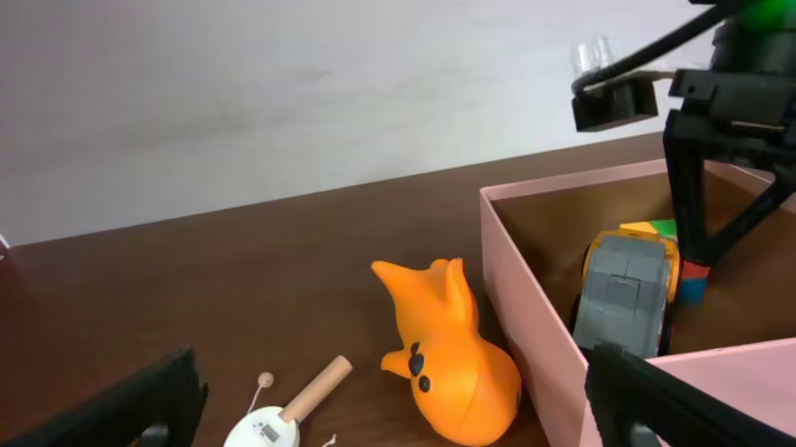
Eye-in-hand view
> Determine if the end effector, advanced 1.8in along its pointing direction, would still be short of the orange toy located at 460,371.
Yes
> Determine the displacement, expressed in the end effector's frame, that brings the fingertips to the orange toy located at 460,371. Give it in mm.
Right: 35mm; down: 100mm; forward: 94mm
